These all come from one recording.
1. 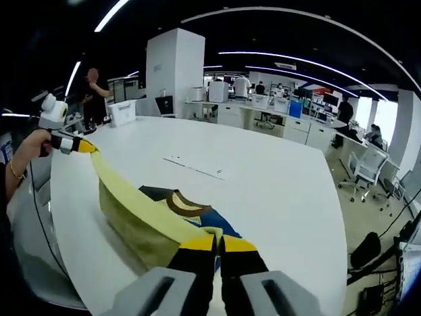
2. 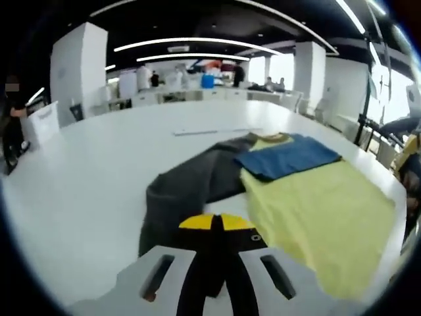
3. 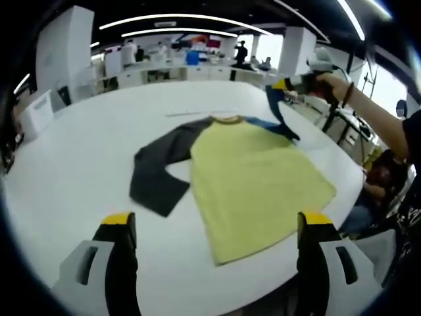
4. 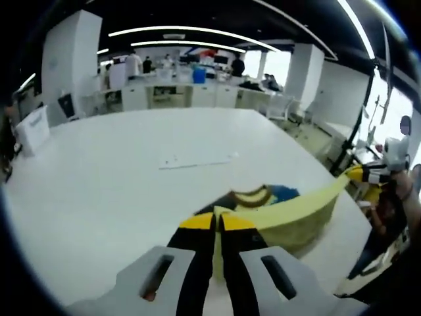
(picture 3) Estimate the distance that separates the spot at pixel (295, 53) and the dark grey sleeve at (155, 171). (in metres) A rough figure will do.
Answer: 4.7
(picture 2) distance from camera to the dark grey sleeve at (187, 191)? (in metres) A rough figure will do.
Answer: 0.2
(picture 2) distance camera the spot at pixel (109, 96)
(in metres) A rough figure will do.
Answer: 1.6
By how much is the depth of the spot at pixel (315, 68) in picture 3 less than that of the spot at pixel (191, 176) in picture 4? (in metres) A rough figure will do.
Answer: 0.2
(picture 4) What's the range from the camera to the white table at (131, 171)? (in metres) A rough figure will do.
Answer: 0.4
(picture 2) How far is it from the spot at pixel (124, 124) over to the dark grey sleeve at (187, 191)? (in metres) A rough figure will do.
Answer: 0.5
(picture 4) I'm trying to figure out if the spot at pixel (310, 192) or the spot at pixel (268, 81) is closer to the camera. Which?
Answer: spot at pixel (310, 192)
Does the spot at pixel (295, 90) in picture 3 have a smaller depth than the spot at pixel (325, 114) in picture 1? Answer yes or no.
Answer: yes
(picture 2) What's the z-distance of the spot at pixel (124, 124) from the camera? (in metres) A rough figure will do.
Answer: 0.5
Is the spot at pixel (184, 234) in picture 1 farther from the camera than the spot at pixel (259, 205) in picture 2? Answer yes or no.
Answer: no
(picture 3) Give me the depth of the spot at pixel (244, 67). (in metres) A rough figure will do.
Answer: 2.3
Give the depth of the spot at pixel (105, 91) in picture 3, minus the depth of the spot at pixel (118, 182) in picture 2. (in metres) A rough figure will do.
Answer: 2.3
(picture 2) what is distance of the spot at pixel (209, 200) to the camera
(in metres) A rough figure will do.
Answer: 0.2
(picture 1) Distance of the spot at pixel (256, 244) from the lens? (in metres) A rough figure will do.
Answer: 0.3
